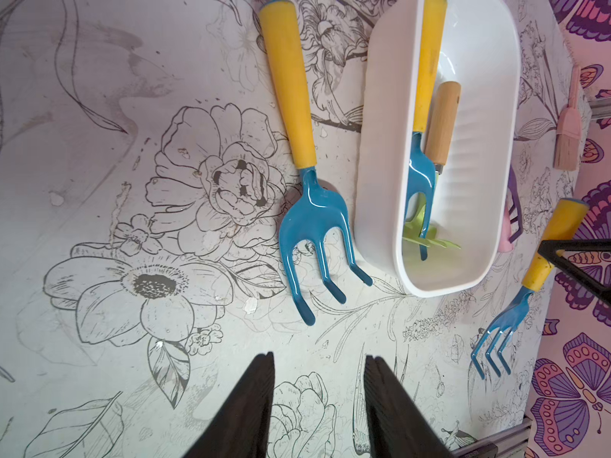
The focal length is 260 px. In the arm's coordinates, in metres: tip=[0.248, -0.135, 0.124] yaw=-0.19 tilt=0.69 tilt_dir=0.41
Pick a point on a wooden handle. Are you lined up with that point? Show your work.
Wooden handle: pixel (446, 102)
Where the gripper would land if it went straight down: (232, 283)
Gap right in the picture: about 0.217 m
Gap up in the picture: about 0.152 m
Picture right, in the arm's axes = (cos(yaw), sin(yaw)) = (cos(-0.19), sin(-0.19)) = (0.982, -0.189)
Picture up, in the arm's axes = (-sin(yaw), cos(yaw)) = (0.189, 0.982)
Move = gap right * picture right + gap up * picture up = 0.217 * (0.982, -0.189) + 0.152 * (0.189, 0.982) = (0.242, 0.108) m
New position = tip + move = (0.248, -0.135) + (0.242, 0.108) = (0.490, -0.027) m
Distance to move = sqrt(0.242^2 + 0.108^2) = 0.265 m
Lined up (within 0.02 m)? 0.265 >= 0.02, so no
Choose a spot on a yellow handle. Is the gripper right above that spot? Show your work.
Yellow handle: pixel (278, 18)
Where the gripper would land if it went straight down: (232, 283)
Gap right in the picture: about 0.028 m
Gap up in the picture: about 0.168 m
Picture right, in the arm's axes = (cos(yaw), sin(yaw)) = (cos(-0.19), sin(-0.19)) = (0.982, -0.189)
Picture up, in the arm's axes = (-sin(yaw), cos(yaw)) = (0.189, 0.982)
Move = gap right * picture right + gap up * picture up = 0.028 * (0.982, -0.189) + 0.168 * (0.189, 0.982) = (0.059, 0.160) m
New position = tip + move = (0.248, -0.135) + (0.059, 0.160) = (0.307, 0.025) m
Distance to move = sqrt(0.059^2 + 0.160^2) = 0.171 m
Lined up (within 0.02 m)? 0.171 >= 0.02, so no
